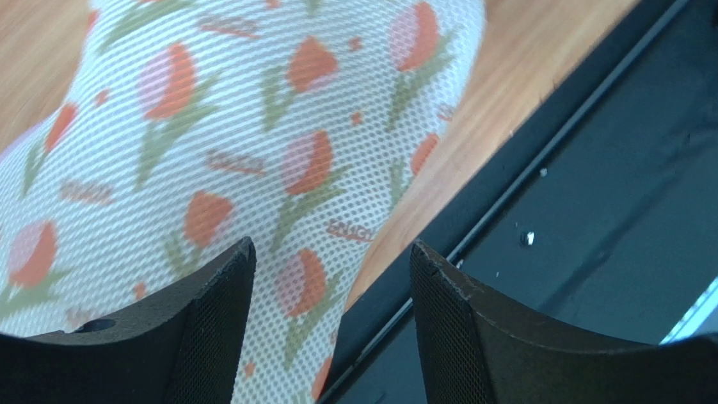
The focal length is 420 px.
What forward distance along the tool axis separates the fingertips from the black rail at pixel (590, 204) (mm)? 68 millimetres along the approach axis.
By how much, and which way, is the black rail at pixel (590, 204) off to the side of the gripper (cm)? About 14.7 centimetres to the right, I think.
